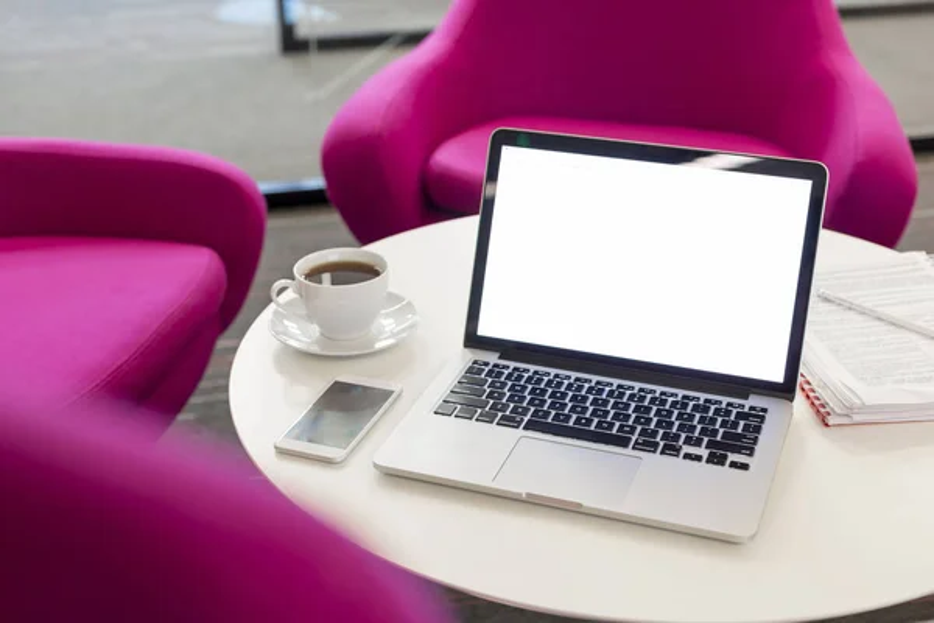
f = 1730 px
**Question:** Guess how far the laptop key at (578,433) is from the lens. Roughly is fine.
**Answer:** approx. 1.5 m

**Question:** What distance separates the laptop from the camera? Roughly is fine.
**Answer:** approx. 1.5 m

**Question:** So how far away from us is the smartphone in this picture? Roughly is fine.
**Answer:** approx. 1.5 m

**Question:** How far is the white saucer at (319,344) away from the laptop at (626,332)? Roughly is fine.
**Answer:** approx. 0.3 m

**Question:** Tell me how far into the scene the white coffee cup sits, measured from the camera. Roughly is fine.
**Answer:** approx. 1.6 m

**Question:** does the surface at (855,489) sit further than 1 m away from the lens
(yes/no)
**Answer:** yes

